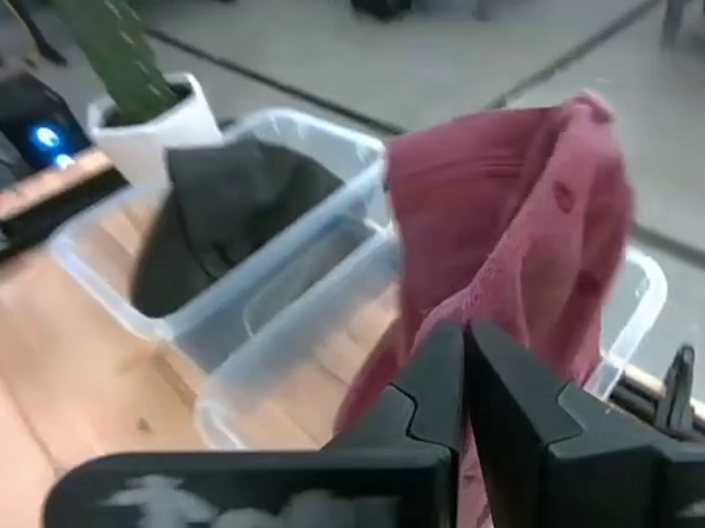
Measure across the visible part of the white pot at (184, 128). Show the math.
True span ≈ 13.1 cm
Edge pixels: (102, 152), (207, 105)
Span in pixels = sqrt((207 - 102)^2 + (152 - 105)^2) = 115 px
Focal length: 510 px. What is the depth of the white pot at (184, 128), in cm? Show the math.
Distance from the camera = focal length * true span / span in pixels = 510 * 13.1 / 115 = 58.1 cm
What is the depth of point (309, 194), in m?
0.507
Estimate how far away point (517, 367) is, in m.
0.083
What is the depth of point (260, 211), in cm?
49.2
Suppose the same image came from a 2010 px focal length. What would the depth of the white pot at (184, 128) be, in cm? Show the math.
Distance from the camera = focal length * true span / span in pixels = 2010 * 13.1 / 115 = 229.0 cm
